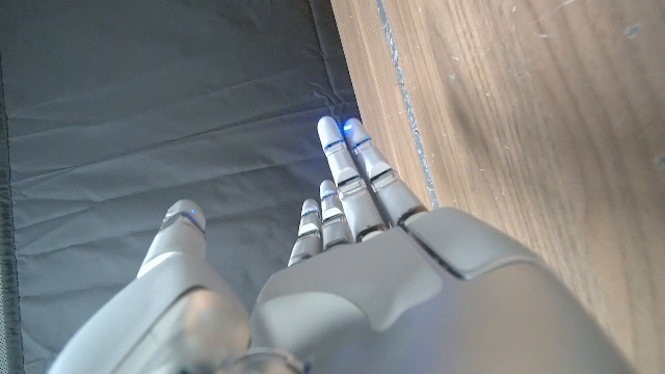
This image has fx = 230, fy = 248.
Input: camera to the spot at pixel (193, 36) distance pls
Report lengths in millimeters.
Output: Estimated at 544 mm.
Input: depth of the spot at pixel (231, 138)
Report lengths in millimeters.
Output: Roughly 525 mm from the viewpoint.
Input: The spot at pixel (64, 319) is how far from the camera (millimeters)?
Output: 468 mm.
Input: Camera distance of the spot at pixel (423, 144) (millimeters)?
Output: Approximately 268 mm.
